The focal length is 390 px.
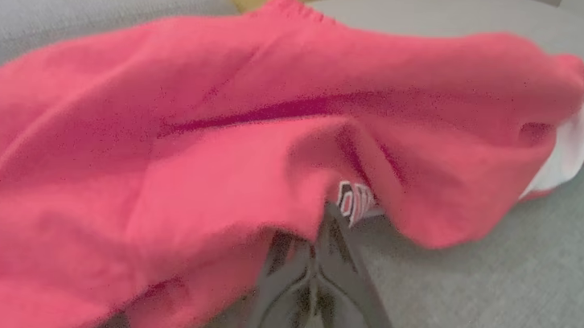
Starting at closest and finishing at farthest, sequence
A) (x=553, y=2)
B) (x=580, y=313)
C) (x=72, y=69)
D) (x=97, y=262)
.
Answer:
(x=97, y=262) < (x=72, y=69) < (x=580, y=313) < (x=553, y=2)

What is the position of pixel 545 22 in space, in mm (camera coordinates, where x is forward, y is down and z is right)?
(449, -168, 299)

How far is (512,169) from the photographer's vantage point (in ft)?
0.455

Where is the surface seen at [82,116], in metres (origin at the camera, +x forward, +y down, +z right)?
(0.108, -0.013, -0.056)

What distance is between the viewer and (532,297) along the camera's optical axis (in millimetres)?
151

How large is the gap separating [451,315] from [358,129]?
0.082 m

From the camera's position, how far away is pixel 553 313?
14.6 cm

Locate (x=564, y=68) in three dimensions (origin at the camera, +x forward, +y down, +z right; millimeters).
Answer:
(136, -34, 98)

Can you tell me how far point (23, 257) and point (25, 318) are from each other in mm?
17

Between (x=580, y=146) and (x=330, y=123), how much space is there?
13.7 cm

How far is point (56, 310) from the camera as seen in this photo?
10.6 cm

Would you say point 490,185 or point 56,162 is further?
point 490,185

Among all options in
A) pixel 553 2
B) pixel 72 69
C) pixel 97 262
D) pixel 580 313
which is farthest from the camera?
pixel 553 2

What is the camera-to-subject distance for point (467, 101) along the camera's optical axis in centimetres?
13.5

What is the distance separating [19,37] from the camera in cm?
42.2

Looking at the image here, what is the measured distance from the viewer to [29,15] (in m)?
0.442

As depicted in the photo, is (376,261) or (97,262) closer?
(97,262)

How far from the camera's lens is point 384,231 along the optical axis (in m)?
0.169

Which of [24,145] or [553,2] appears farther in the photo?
[553,2]

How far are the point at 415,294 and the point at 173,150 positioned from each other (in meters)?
0.103

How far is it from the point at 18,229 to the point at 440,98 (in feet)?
0.428

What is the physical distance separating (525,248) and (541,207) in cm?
3.4

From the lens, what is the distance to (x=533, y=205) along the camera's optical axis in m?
0.192
